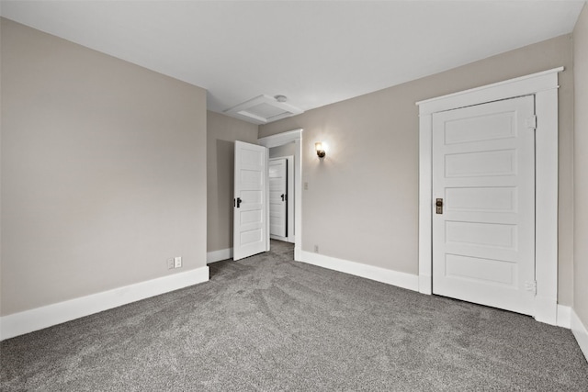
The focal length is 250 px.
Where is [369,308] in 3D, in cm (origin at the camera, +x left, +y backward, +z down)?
(-76, -250, 113)

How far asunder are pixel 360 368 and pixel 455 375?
1.94 feet

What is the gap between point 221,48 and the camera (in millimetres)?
2410

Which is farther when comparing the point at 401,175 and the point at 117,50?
the point at 401,175

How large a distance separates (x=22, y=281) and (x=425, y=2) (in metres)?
3.85

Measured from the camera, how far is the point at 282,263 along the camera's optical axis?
403 centimetres

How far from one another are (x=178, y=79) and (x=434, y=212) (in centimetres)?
343

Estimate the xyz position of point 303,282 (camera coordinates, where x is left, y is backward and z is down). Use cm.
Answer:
(-12, -323, 111)

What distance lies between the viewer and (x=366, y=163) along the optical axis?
3.47m

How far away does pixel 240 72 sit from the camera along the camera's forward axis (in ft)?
9.41

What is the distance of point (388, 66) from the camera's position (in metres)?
2.73

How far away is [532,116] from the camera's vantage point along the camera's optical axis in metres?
2.29

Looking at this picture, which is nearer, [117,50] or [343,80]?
[117,50]

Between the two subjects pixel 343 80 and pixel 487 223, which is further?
pixel 343 80

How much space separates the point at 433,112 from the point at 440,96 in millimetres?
175

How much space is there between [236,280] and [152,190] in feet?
4.95

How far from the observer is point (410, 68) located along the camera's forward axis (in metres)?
2.77

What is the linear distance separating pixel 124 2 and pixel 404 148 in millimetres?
3028

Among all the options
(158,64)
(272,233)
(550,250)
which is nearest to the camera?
(550,250)

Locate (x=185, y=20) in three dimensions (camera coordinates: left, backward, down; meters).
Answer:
(0.88, -2.03, -1.42)

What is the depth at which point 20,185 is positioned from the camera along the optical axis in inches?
80.6

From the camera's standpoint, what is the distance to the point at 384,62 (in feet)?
8.72

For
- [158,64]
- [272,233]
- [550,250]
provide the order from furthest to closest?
[272,233], [158,64], [550,250]
